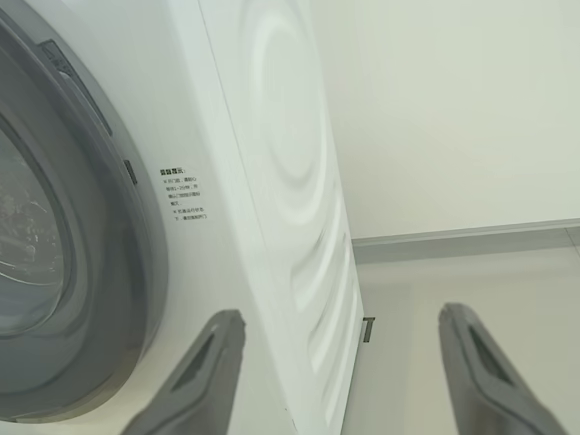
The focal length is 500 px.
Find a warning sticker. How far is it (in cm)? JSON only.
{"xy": [181, 185], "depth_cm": 40.3}
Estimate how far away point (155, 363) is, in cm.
51.0
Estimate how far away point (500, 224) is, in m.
1.090
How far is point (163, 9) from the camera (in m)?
0.338
